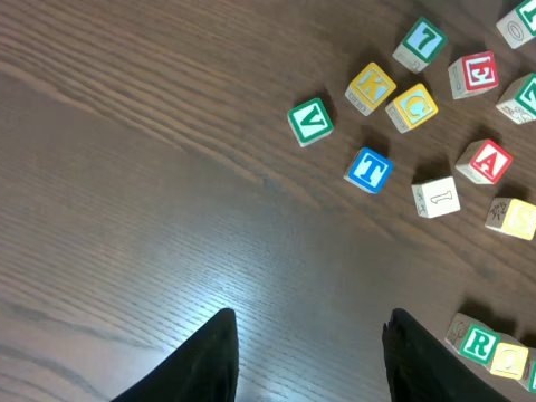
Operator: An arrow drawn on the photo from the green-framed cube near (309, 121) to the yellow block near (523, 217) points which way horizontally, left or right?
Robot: Right.
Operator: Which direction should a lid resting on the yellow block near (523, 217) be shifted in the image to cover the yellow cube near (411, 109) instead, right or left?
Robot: Left.
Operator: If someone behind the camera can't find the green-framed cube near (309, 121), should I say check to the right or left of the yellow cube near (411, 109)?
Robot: Left.
